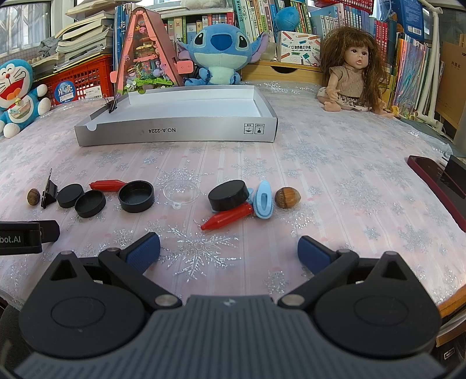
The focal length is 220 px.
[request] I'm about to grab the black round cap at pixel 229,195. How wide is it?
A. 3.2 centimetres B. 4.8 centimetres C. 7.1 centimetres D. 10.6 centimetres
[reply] A. 3.2 centimetres
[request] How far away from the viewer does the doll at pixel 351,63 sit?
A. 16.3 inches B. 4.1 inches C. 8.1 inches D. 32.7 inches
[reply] A. 16.3 inches
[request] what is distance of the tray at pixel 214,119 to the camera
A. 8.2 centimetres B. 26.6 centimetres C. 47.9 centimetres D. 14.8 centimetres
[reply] B. 26.6 centimetres
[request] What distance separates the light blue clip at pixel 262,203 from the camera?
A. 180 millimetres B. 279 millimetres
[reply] A. 180 millimetres
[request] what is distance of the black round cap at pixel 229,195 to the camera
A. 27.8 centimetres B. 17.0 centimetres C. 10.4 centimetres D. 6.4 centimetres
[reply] B. 17.0 centimetres
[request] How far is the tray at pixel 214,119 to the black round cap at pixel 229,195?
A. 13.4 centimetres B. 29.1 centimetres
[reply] A. 13.4 centimetres
